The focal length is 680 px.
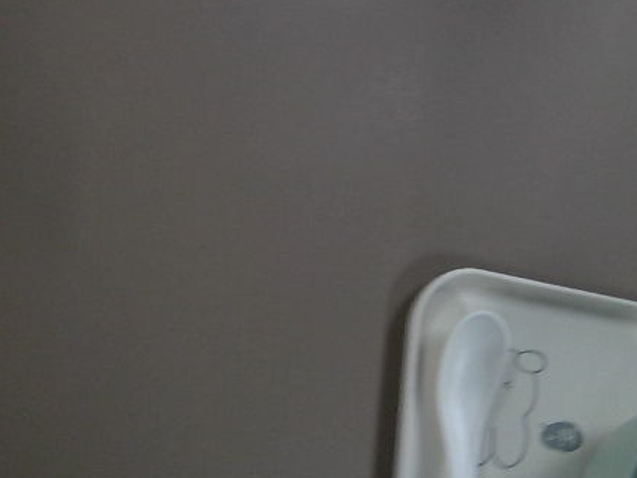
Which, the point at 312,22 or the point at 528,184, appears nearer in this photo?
the point at 312,22

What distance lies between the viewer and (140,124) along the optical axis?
0.300m

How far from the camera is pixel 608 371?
385 mm

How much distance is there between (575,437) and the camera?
37.2 cm

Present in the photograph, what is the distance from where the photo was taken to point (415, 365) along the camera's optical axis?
0.328 metres

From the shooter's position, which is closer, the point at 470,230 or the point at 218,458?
the point at 218,458

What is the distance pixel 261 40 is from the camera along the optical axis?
1.069 feet

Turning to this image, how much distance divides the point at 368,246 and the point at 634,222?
177 mm

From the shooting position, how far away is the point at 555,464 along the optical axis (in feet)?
1.197

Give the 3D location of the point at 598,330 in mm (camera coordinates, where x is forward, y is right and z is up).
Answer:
(386, 157, -51)

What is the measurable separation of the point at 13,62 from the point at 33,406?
0.141 m

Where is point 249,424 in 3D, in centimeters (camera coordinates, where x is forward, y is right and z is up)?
(30.5, -3.1, -8.3)

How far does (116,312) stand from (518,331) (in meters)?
0.207

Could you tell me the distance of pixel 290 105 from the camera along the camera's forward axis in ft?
1.079

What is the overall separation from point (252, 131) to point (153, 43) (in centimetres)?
5.8

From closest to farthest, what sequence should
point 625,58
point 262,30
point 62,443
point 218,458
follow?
point 62,443 → point 218,458 → point 262,30 → point 625,58

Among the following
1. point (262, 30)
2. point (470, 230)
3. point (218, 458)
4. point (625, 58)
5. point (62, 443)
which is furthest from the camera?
point (625, 58)

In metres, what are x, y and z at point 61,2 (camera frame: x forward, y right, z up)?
(0.292, -0.110, 0.101)

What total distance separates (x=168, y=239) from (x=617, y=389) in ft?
0.864

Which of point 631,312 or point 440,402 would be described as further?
point 631,312

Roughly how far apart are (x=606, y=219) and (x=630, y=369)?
8.7 cm

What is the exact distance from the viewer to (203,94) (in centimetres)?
31.3

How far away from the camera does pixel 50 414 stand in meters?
0.275
